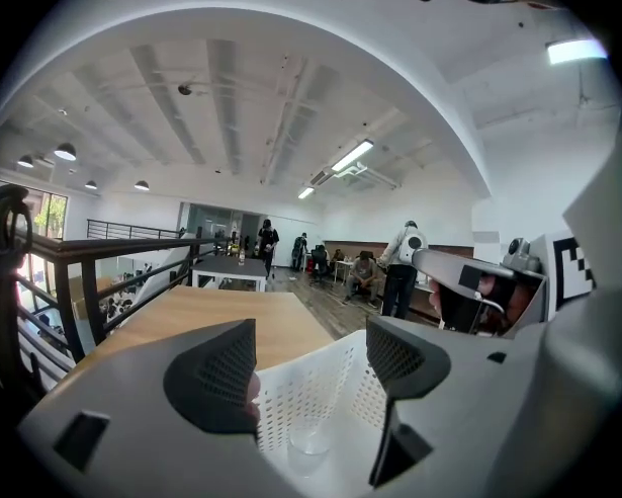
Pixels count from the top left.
Who's closer to the camera, the basket at pixel [323, 380] or the spot at [328, 223]? Answer: The basket at pixel [323, 380]
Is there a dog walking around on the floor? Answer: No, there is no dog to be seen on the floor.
From the camera, how far is the spot at [185, 190]? Answer in feet. Round it. Answer: 15 ft
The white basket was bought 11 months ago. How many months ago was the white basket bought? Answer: The white basket was bought 11 months ago.
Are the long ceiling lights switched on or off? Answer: The long ceiling lights are switched on.
Tell me the distance from the viewpoint to the spot at [393, 120]. Answer in feet. Round it. Answer: 6 ft
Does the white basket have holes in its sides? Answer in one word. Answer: Yes
